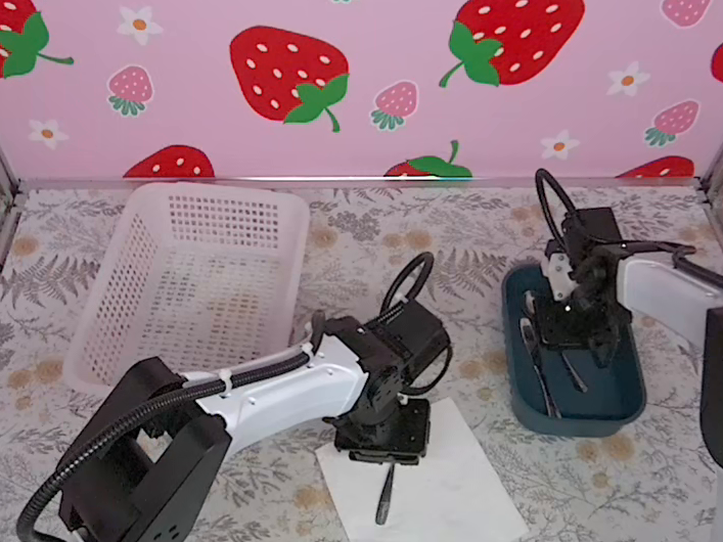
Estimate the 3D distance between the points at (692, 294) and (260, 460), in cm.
54.2
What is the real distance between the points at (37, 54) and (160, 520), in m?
0.819
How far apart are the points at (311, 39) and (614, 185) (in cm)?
57.5
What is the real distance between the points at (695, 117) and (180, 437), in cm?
103.3
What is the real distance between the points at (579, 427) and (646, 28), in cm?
57.4
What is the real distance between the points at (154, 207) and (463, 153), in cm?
51.2
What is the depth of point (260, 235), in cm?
113.0
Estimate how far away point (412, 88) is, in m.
1.151
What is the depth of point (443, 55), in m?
1.099
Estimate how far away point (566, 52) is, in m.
1.099
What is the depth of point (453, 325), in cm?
106.6
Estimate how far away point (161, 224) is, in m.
1.110
